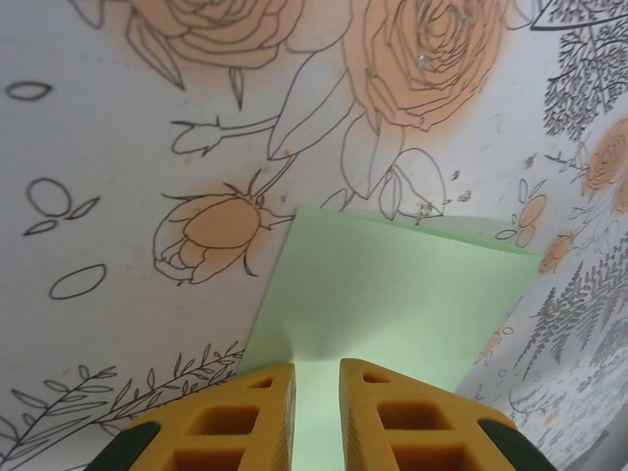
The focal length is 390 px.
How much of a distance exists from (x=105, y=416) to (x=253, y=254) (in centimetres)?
4.2

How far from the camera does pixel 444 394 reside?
0.072 metres

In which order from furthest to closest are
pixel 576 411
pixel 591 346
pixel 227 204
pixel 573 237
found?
pixel 576 411, pixel 591 346, pixel 573 237, pixel 227 204

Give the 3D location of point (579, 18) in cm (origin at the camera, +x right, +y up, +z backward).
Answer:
(6.4, 5.2, -9.1)

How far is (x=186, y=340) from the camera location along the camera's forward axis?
0.074m

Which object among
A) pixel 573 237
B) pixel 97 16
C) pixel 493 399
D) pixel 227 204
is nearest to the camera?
pixel 97 16

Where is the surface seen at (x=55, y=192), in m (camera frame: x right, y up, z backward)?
(-0.034, 0.006, -0.051)

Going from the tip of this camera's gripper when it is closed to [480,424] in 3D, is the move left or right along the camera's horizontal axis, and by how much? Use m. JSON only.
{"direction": "right", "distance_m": 0.026}

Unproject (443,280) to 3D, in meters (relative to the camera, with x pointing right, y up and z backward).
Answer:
(0.038, -0.013, -0.111)

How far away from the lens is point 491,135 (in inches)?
3.72

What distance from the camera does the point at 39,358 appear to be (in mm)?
61

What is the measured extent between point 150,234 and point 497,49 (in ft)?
0.261

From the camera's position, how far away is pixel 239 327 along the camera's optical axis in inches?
3.15

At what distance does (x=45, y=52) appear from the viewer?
44 mm

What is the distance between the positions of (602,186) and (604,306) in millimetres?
122

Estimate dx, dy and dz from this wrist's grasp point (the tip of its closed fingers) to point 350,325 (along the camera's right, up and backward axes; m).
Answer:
(0.009, 0.012, -0.005)

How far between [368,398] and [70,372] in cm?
5.2

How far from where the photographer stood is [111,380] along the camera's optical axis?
6.9 cm

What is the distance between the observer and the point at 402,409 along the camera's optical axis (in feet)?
0.235

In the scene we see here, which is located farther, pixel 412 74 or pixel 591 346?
pixel 591 346

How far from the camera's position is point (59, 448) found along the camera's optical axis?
0.070m

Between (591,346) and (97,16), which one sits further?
(591,346)

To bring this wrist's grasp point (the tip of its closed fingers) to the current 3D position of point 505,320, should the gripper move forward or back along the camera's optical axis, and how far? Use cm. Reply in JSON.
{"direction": "forward", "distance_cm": 6.2}

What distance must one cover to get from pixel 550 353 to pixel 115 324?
232mm

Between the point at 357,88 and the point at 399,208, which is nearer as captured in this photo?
the point at 357,88

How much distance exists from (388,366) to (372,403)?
0.053 meters

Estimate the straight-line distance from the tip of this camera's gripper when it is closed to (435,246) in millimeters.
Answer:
45
